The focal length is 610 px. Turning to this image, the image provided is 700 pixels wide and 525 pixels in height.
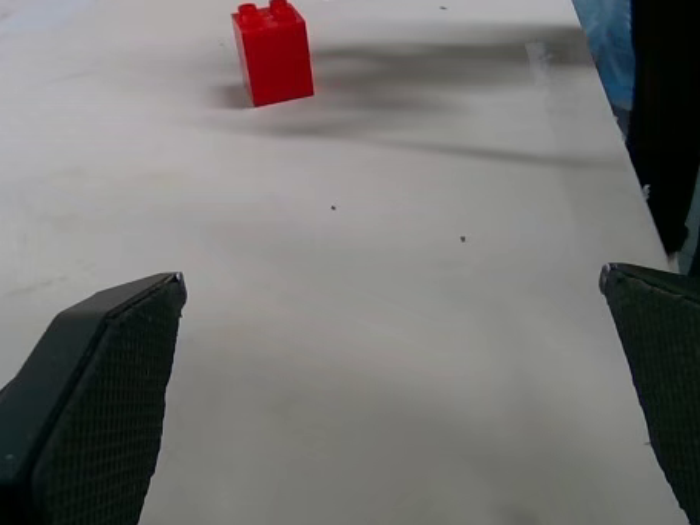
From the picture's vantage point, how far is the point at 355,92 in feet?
0.985

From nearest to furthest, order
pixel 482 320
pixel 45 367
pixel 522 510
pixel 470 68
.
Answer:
1. pixel 45 367
2. pixel 522 510
3. pixel 482 320
4. pixel 470 68

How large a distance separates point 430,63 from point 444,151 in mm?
92

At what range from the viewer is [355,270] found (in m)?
0.195

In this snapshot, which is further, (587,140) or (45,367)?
(587,140)

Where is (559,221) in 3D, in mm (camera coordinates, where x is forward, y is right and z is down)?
(210, 72, -14)

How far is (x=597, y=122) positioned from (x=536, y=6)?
0.158 meters

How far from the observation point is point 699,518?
7.6 cm

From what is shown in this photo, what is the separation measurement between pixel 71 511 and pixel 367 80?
27.8 cm

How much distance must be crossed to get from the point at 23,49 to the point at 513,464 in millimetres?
415

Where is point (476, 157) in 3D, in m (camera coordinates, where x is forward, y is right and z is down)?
(0.245, 0.051, -0.043)

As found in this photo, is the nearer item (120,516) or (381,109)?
(120,516)

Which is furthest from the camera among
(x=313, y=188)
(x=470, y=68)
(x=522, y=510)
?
(x=470, y=68)

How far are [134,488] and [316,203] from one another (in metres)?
0.159

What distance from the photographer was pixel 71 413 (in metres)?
0.062

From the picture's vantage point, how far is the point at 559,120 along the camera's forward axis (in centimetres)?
26.4

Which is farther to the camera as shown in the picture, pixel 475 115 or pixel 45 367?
pixel 475 115

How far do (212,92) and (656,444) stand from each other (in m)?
0.283

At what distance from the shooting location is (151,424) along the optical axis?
0.084 meters

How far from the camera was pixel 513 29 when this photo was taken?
0.353 metres

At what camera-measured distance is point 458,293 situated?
18.4cm

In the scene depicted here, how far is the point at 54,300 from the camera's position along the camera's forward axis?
195mm

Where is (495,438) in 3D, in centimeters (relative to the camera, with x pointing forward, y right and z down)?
(14.3, 3.4, 4.1)
